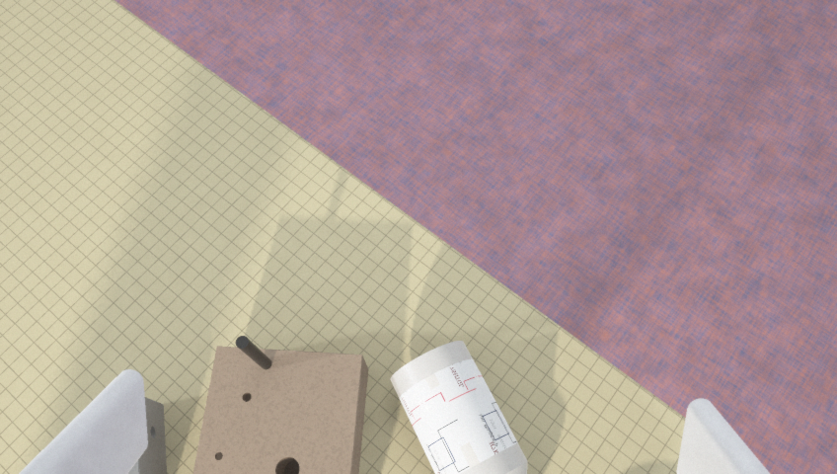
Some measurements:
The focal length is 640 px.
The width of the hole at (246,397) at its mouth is 6 mm.
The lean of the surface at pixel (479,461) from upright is 85°.
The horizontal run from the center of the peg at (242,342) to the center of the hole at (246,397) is 25 mm.
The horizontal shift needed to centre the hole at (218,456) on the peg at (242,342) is 66 mm.
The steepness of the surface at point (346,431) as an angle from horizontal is 0°.
